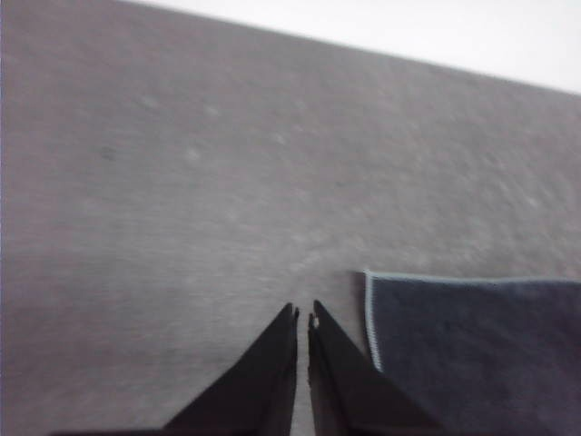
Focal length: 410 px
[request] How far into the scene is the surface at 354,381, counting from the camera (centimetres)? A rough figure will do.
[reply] About 8 cm from the camera.
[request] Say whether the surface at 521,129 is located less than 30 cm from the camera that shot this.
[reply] nope
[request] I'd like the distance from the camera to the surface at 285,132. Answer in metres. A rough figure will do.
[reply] Close to 0.49 m.
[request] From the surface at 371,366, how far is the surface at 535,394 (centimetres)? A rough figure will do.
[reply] About 37 cm.
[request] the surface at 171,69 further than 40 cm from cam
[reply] yep
